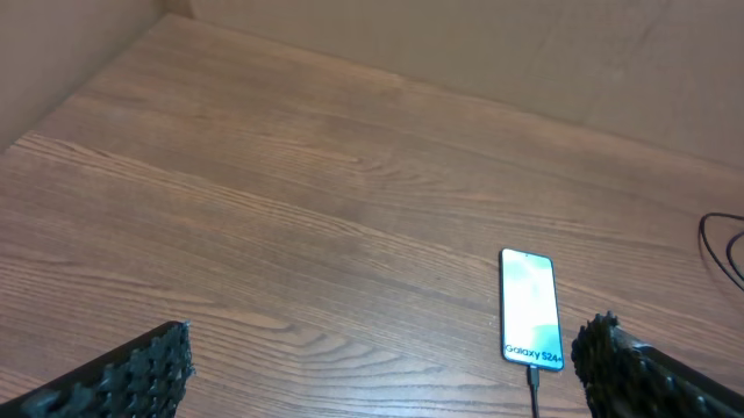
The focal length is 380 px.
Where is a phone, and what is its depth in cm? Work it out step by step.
Position in the image: (530, 324)
Opposite edges: (529, 254), (533, 365)
Apparent size = sqrt((533 - 529)**2 + (365 - 254)**2) = 111 px
Real size ~ 15.3 cm
Distance from the camera = focal length * real size / apparent size = 380 * 15.3 / 111 = 52.4 cm
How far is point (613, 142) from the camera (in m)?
0.74
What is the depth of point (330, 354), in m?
0.43
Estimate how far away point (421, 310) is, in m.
0.47
